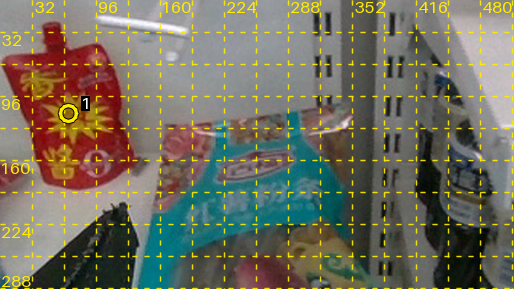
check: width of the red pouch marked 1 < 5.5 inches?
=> yes
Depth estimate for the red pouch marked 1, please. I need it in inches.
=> 24.4 inches
